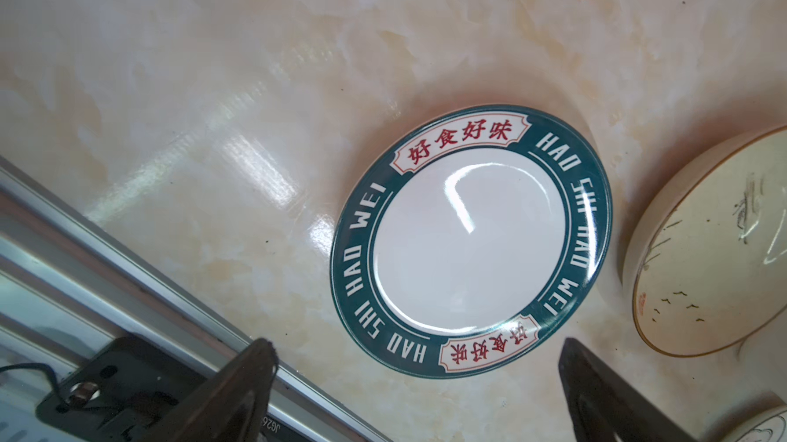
For someone standing in front of the camera and facing it, is the cream painted plate @ x=737, y=232 to their left or right? Answer: left
Trimming one side off the image so that the cream painted plate @ x=737, y=232 stays in, which side goes, the right or left? Answer: left
